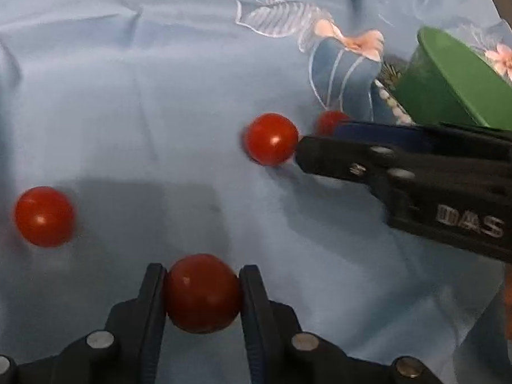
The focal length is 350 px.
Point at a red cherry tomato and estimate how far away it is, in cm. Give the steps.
Location: (201, 287)
Edge pixels: (198, 254), (207, 332)
Apparent size = sqrt((207 - 198)^2 + (332 - 254)^2) = 79 px
Real size ≈ 2.6 cm
Depth = focal length * real size / apparent size = 350 * 2.6 / 79 = 11.5 cm
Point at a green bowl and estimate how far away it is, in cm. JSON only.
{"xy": [449, 85], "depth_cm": 19.5}
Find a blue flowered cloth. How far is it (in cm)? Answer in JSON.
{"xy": [63, 29], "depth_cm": 20.3}
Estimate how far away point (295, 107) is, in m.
0.25
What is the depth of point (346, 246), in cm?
18.9
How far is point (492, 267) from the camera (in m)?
0.17
